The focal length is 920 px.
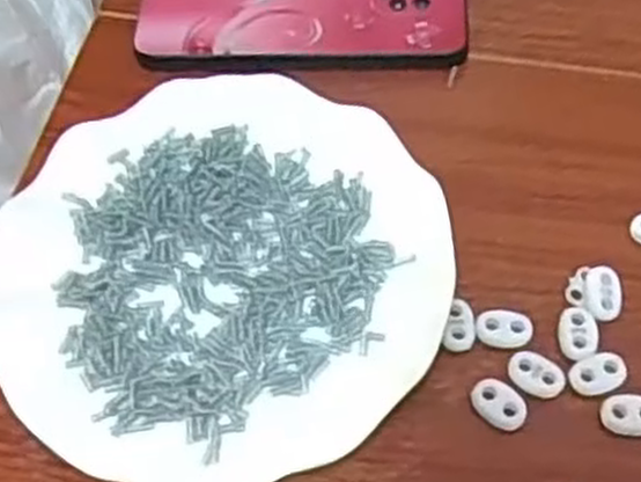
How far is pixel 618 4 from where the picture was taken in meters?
0.474

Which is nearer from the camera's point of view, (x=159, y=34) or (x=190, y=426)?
(x=190, y=426)

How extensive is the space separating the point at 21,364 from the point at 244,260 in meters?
0.098

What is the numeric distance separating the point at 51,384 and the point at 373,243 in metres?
0.139

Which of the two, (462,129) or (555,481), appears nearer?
(555,481)

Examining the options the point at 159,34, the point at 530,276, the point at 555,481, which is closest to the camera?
the point at 555,481

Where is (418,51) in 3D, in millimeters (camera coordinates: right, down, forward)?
(48, -92, 446)

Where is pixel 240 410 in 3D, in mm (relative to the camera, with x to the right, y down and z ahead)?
(-31, 65, 355)

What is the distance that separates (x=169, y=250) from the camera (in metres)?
0.399

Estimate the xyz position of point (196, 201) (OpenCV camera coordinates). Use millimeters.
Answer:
(-55, -18, 408)

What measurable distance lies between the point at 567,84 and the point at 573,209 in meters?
0.071

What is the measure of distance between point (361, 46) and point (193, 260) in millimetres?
137

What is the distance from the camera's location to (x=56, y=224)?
1.305 ft

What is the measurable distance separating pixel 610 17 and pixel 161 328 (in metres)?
0.276

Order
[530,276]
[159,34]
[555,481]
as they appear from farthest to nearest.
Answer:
[159,34] → [530,276] → [555,481]

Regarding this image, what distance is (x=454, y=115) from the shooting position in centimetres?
43.1

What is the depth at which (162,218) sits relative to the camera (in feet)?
1.328

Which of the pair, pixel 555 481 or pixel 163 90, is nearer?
pixel 555 481

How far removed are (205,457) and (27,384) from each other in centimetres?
7.5

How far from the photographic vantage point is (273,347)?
0.372m

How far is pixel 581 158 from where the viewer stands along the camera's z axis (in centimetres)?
41.6

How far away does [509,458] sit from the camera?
347 millimetres

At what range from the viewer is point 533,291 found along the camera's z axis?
38.5 cm
